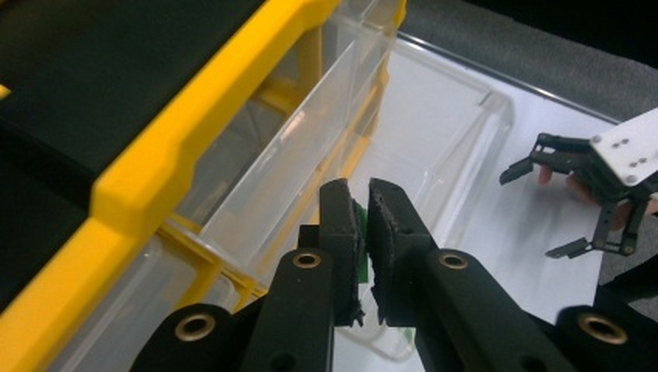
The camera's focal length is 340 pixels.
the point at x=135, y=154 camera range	10.2 cm.
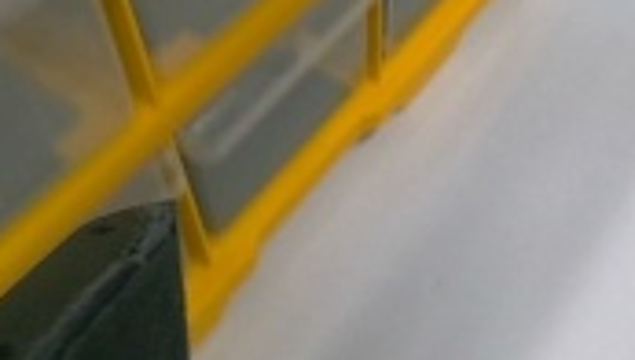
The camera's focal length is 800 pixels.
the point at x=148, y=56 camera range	23.8 cm.
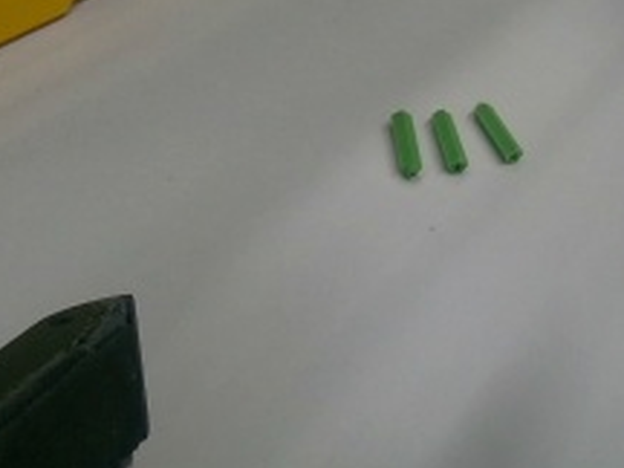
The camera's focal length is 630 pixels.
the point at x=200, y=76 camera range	22.8 cm.
